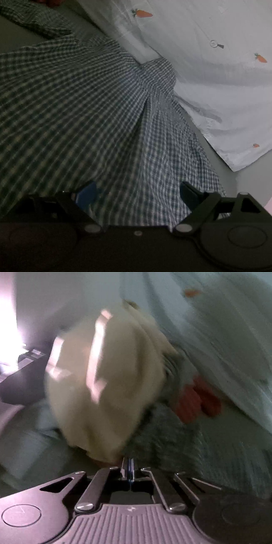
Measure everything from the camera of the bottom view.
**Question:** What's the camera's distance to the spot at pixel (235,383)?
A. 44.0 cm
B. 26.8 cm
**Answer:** A

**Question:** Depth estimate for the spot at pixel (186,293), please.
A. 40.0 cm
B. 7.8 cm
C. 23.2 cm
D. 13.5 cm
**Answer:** A

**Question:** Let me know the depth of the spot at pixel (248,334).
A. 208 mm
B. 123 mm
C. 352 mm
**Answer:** C

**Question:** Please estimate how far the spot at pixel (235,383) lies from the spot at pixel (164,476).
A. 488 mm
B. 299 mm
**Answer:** A

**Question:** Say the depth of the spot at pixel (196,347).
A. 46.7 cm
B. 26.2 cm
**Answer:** A

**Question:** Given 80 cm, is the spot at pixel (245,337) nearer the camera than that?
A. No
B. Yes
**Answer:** B

